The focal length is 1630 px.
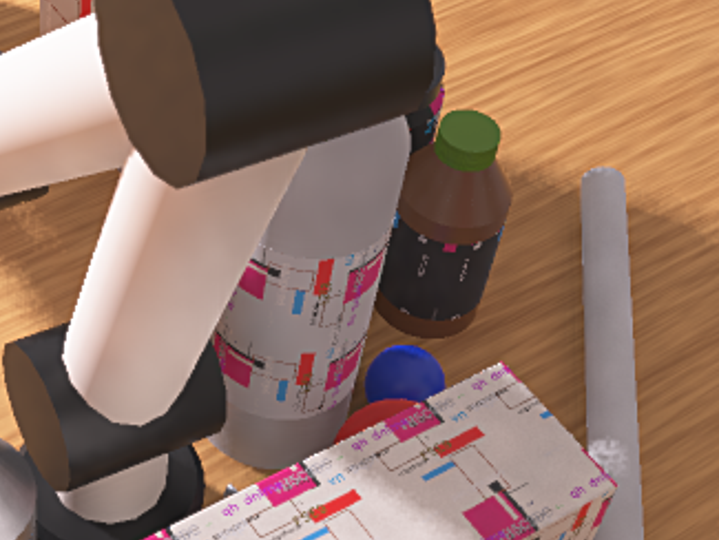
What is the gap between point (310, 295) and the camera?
69.0cm

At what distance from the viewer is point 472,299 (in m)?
0.843

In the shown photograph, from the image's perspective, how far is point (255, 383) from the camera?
737mm

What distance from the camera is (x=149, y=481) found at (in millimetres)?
697

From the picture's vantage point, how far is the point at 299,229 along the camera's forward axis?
26.02 inches

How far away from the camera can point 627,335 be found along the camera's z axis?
84.5cm

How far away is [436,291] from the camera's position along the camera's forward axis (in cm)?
82.7

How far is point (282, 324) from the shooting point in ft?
2.310

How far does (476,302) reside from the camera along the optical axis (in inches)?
33.49
